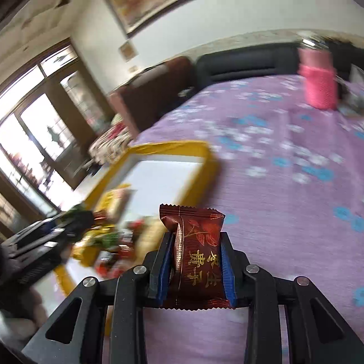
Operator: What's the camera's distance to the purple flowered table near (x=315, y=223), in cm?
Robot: About 14.4 cm.
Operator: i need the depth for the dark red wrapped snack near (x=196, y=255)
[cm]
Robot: About 9.7 cm.
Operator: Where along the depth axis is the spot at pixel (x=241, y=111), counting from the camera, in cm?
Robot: About 38.4 cm.
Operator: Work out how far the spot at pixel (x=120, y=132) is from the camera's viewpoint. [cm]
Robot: About 206.6 cm.
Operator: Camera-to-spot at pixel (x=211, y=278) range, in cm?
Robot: About 8.8 cm.
